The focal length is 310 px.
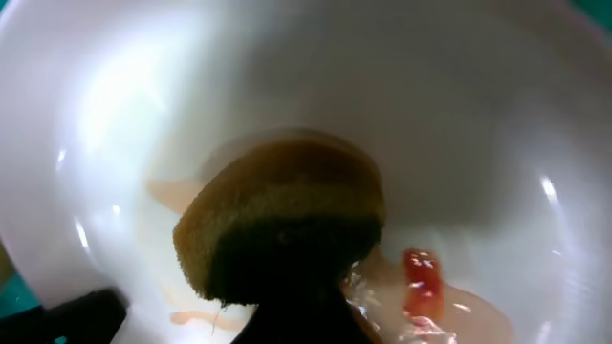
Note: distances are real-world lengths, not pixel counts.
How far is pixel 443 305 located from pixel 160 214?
0.311 feet

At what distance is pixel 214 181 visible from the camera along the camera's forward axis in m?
0.09

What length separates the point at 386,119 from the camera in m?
0.07

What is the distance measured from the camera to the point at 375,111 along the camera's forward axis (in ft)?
0.25

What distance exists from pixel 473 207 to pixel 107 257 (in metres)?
0.13

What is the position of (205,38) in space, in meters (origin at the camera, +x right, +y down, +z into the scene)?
(-0.024, -0.032, 0.075)

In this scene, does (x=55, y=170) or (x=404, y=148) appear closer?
(x=404, y=148)

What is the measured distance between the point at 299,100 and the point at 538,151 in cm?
5.6

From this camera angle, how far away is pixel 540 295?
82 mm

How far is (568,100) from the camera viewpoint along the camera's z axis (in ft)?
0.20

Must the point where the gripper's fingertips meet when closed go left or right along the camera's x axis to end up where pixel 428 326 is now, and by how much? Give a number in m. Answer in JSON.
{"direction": "right", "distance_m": 0.039}

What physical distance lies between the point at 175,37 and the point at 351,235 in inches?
2.67

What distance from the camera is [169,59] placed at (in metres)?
0.08

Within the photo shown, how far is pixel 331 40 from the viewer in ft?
0.23

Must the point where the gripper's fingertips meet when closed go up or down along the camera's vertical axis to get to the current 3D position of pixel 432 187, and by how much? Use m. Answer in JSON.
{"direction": "up", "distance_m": 0.030}

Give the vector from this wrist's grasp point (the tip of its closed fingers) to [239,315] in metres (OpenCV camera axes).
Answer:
(-0.024, 0.020, 0.021)

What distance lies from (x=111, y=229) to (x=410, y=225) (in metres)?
0.11

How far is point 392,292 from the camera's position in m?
0.09

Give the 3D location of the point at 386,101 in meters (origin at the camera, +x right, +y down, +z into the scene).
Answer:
(0.020, -0.016, 0.073)

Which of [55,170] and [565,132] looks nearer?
[565,132]

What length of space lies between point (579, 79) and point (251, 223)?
0.260ft

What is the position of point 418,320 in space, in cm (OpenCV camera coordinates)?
(3.5, 4.6, 9.4)

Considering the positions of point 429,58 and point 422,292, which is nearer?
point 429,58

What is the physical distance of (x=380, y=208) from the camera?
0.08 meters

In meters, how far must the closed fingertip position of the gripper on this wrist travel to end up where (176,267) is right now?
0.05
